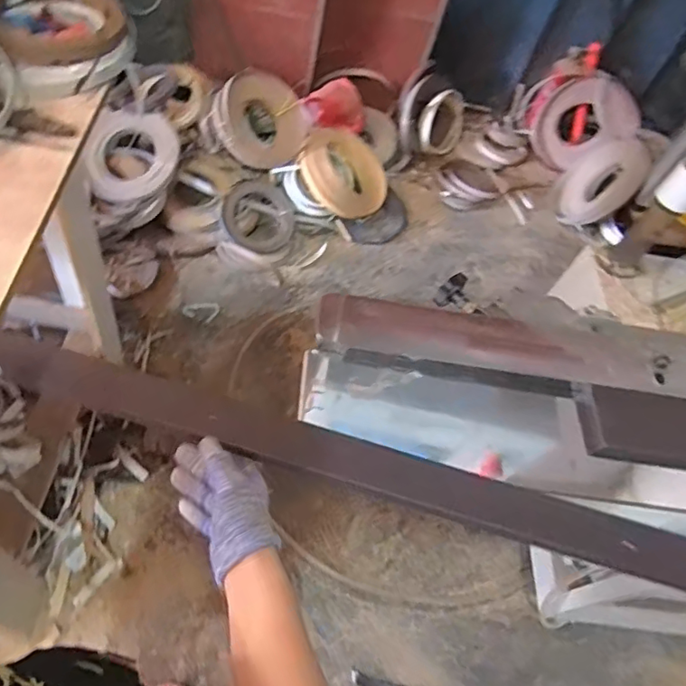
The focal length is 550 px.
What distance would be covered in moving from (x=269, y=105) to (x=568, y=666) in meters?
1.666

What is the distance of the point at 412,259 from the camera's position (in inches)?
71.38

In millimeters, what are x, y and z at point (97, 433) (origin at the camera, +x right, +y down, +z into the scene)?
(-574, 211, 1226)

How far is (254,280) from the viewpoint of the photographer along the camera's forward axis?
5.333ft

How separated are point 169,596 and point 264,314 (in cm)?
77.5

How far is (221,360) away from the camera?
153.8 cm

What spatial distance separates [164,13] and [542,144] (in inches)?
56.15

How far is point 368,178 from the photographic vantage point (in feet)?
5.920

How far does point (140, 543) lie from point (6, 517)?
28.8 centimetres

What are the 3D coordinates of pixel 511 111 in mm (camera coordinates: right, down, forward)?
(629, -880, 2149)

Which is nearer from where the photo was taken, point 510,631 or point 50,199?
point 50,199

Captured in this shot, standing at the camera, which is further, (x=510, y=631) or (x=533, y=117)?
(x=533, y=117)

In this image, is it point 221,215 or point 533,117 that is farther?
point 533,117

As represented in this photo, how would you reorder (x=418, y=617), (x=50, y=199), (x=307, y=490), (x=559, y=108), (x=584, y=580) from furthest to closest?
1. (x=559, y=108)
2. (x=307, y=490)
3. (x=418, y=617)
4. (x=584, y=580)
5. (x=50, y=199)

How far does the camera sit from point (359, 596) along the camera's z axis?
3.990 feet

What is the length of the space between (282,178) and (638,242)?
38.79 inches

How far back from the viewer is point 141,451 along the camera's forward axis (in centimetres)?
126.4

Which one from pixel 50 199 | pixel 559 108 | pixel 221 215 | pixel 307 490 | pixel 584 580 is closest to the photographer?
pixel 50 199

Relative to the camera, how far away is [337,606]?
1207 millimetres

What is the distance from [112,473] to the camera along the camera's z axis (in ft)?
4.071

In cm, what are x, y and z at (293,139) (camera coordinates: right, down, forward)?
(-16.8, -66.9, 178.6)

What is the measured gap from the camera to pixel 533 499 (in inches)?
21.28

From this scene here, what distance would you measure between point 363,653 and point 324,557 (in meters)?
0.205
